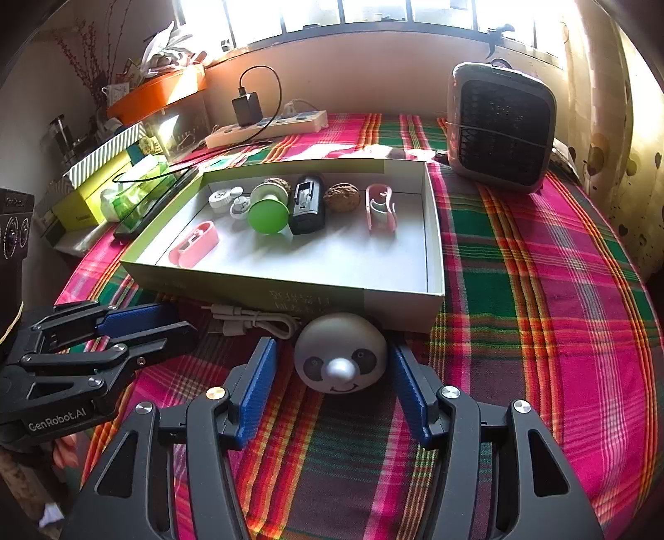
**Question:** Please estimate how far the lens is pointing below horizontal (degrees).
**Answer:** 47

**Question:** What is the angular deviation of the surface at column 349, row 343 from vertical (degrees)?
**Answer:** 58

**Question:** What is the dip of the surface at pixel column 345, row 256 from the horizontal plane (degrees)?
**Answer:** 1

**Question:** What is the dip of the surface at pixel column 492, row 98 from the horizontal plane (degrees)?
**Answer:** 83

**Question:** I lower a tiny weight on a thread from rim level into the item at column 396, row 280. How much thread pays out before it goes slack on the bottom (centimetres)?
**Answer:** 3.6

